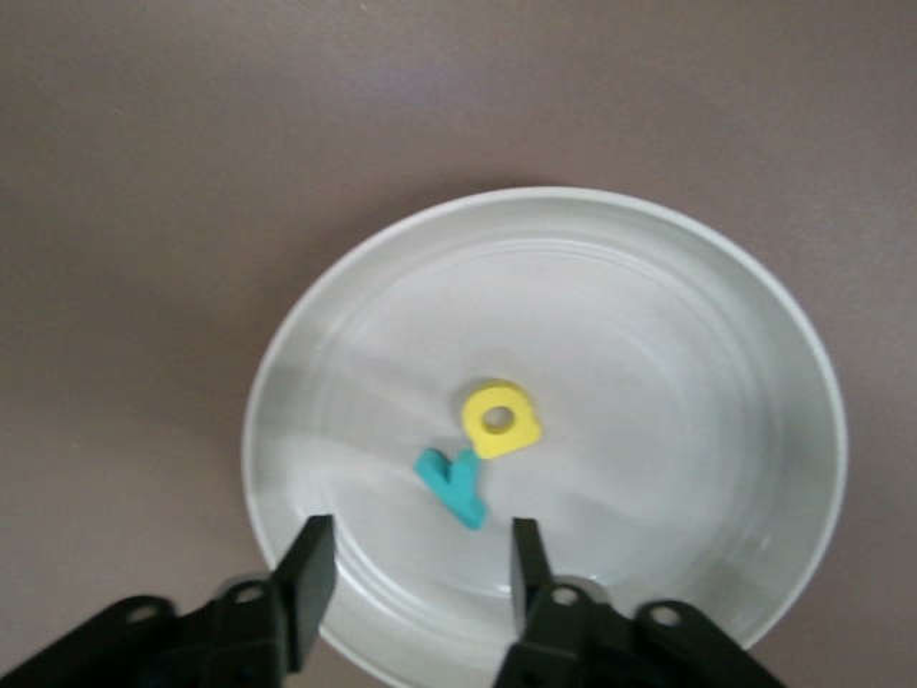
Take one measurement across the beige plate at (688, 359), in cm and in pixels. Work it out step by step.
Physical size ≈ 19.2 cm
Edges: (244, 477), (838, 386)
Apparent size = sqrt((838 - 244)^2 + (477 - 386)^2) = 601 px
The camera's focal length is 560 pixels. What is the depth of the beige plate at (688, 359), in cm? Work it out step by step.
Depth = focal length * physical size / apparent size = 560 * 19.2 / 601 = 17.9 cm
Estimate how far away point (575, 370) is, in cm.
19.4
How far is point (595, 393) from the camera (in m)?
0.197
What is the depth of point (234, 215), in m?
0.189
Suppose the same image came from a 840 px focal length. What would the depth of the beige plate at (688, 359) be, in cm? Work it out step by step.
Depth = focal length * physical size / apparent size = 840 * 19.2 / 601 = 26.8 cm
